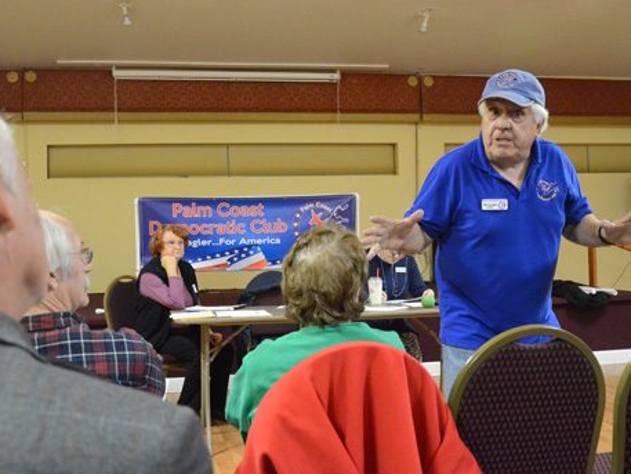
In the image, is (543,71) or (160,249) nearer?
(160,249)

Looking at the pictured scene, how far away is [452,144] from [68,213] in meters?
4.26

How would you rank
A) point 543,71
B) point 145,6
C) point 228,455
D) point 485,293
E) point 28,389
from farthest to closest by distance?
1. point 543,71
2. point 145,6
3. point 228,455
4. point 485,293
5. point 28,389

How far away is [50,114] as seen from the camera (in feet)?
22.3

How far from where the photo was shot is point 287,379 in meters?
1.20

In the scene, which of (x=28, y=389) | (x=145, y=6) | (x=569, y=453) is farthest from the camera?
(x=145, y=6)

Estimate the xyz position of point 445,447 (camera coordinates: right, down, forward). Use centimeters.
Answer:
(23, 38, 127)

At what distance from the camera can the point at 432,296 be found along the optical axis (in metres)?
4.43

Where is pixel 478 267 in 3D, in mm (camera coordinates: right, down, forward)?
(464, 86, 2009)

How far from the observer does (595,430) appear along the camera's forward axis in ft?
5.32

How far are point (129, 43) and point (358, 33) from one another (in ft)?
7.24

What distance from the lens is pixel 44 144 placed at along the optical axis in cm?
678

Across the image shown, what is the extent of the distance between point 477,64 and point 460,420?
6549mm

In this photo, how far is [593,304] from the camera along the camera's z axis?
19.6 ft

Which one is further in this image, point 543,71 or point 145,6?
point 543,71

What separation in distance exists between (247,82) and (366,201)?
180 cm

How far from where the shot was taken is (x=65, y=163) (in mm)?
6917

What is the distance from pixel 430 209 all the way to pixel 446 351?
44 cm

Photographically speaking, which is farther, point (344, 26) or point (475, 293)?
point (344, 26)

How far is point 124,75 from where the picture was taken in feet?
22.2

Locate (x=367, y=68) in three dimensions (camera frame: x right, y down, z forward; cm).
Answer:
(56, -180, 735)

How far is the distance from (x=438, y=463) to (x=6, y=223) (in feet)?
3.03

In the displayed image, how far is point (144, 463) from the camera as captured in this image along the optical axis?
0.53 m
